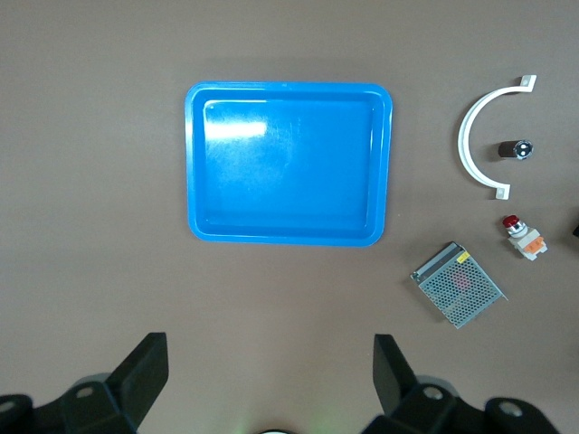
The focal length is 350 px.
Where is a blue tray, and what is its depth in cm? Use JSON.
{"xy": [288, 157], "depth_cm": 60.4}
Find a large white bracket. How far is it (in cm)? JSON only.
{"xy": [527, 81], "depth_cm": 54.6}
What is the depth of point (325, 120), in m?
0.589
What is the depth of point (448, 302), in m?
0.607
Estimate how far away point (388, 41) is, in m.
0.561
